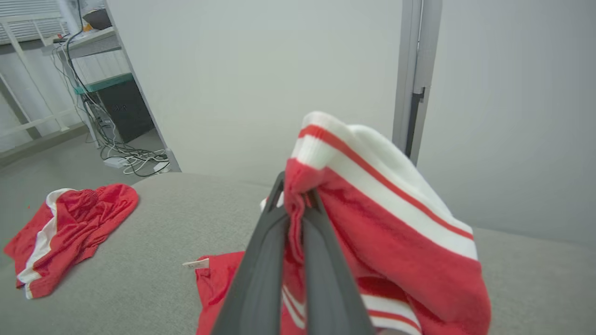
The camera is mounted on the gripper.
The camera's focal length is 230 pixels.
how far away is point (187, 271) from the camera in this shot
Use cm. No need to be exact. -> 31
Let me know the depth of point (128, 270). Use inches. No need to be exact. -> 13
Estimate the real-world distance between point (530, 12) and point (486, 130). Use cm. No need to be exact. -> 22
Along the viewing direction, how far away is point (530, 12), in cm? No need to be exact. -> 35
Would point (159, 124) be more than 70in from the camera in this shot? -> no
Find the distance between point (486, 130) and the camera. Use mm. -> 467
